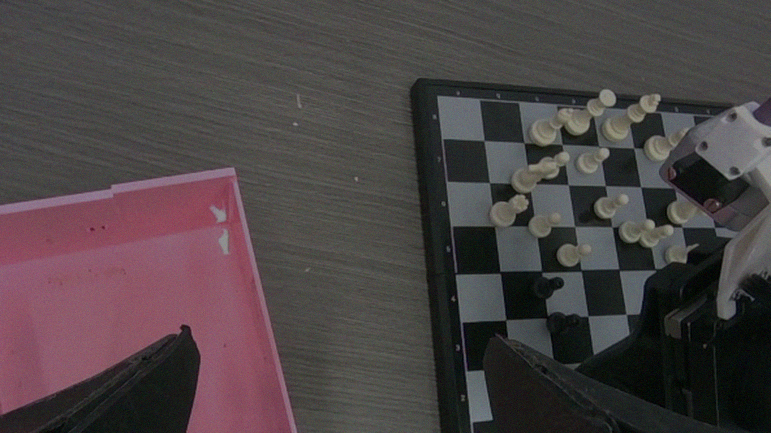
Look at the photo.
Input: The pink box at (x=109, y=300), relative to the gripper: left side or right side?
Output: Left
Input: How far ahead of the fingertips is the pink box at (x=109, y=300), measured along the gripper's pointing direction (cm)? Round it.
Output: Approx. 10 cm
